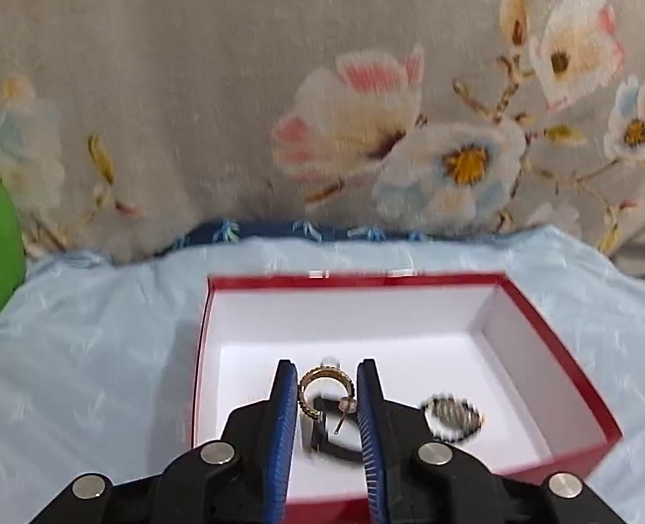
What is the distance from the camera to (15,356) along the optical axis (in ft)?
1.28

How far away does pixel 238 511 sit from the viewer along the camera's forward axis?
2.65 inches

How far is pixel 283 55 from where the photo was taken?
42.2 cm

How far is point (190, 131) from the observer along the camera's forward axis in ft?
1.55

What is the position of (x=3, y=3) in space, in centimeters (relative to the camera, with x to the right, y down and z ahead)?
(-36.6, -29.4, 31.8)

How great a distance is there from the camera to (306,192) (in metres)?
0.55

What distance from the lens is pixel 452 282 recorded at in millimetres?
457

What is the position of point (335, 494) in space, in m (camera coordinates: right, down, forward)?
(0.010, 0.191, 0.315)

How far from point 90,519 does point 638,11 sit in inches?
28.20

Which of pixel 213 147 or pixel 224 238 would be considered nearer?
pixel 213 147

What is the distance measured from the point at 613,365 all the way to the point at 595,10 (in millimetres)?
473

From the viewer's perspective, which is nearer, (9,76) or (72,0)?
(72,0)

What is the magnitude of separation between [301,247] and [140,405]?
0.893 feet

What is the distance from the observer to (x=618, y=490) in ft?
0.98

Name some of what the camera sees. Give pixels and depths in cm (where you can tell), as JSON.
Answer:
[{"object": "red box", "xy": [564, 361], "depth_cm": 35.0}, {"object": "grey floral quilt", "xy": [326, 18], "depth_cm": 39.8}, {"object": "gold hoop earring", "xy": [319, 391]}]

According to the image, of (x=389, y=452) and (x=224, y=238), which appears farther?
(x=224, y=238)

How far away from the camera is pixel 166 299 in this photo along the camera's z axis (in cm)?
49.1

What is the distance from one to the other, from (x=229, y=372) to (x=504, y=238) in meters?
0.46
